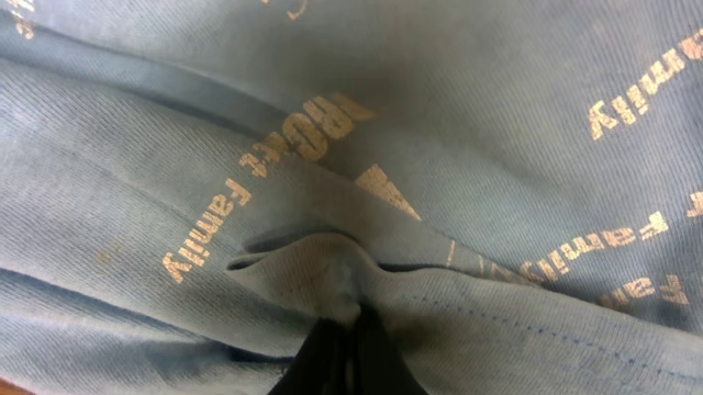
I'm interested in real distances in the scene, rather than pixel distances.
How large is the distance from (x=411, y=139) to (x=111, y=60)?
0.087m

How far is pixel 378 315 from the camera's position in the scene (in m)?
0.091

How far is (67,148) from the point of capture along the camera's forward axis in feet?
0.319

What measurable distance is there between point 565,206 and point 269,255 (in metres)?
0.083

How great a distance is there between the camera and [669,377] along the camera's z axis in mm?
100

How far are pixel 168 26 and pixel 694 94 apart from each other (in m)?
0.134

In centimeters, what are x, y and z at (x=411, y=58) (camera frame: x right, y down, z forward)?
(1.6, -3.6, 9.2)

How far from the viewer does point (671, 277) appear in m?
0.101

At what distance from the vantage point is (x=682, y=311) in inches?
4.00

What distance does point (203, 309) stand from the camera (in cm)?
10.4

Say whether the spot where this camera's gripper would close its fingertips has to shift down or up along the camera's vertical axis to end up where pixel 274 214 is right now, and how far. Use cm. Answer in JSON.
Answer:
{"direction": "up", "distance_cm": 3.0}

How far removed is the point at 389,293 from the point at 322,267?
2.0cm

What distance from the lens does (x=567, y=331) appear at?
0.101 meters

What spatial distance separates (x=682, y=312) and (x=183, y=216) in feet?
0.475

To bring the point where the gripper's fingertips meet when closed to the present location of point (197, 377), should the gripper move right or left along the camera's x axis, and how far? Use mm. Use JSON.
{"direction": "left", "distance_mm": 47}

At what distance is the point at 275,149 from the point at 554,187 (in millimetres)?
77

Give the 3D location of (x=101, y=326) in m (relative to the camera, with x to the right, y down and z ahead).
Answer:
(-0.076, 0.040, 0.109)

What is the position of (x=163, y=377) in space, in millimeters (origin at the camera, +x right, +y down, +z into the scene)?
(-58, 57, 110)

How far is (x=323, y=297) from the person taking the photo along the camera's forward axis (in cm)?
9.8

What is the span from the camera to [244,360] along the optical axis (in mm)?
112

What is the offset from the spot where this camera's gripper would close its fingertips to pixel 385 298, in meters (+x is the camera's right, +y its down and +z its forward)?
(0.010, -0.006, 0.005)

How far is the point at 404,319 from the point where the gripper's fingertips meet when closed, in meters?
0.017
